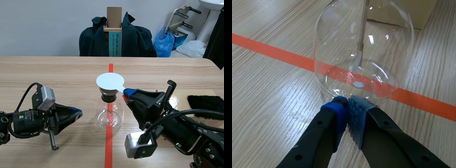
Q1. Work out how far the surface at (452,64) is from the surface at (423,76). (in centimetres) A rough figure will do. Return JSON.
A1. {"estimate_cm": 5}

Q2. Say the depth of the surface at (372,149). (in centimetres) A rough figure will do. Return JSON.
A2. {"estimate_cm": 10}

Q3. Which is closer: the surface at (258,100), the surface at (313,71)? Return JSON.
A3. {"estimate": "surface at (258,100)"}

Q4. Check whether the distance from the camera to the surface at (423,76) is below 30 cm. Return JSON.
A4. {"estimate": true}

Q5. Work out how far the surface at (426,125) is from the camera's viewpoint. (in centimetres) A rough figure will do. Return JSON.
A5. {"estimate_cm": 18}

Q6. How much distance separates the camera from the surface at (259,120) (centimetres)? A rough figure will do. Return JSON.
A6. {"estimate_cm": 18}

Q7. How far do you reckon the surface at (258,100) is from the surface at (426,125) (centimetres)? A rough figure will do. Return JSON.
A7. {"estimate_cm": 18}

